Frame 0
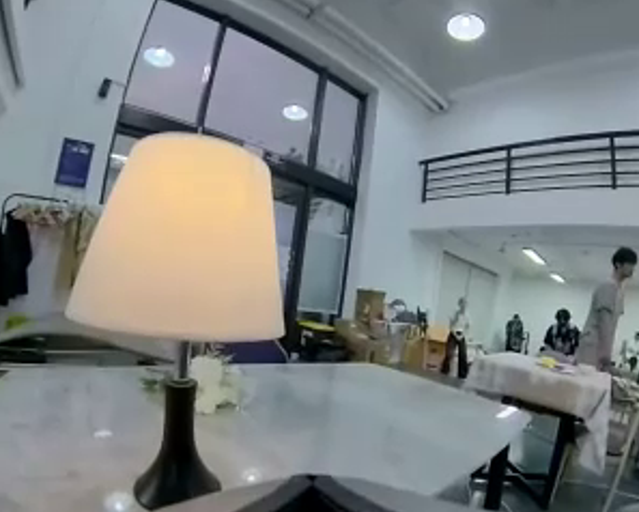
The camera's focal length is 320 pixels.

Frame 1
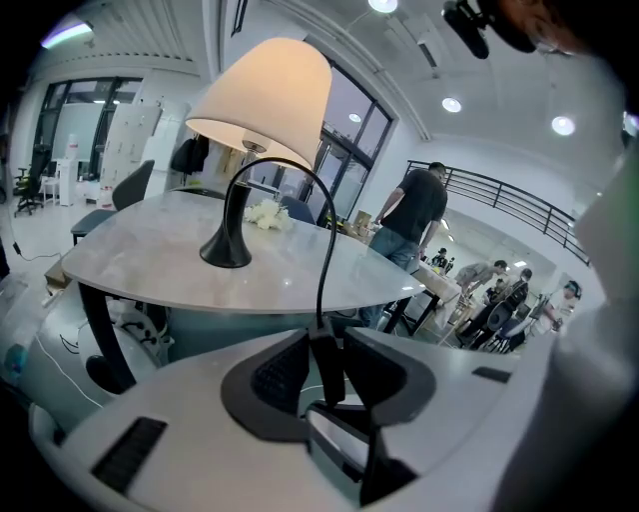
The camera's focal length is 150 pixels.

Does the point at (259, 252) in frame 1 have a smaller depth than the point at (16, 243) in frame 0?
yes

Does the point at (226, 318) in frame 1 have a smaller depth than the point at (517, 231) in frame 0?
yes

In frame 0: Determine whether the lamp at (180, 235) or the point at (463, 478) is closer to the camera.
the lamp at (180, 235)

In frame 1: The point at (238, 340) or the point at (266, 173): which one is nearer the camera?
the point at (238, 340)

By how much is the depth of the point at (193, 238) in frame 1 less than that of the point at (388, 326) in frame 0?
4.30 m

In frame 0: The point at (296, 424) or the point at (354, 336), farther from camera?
the point at (354, 336)

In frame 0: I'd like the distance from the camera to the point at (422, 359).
~4.99 m

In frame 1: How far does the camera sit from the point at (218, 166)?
~2.29 m

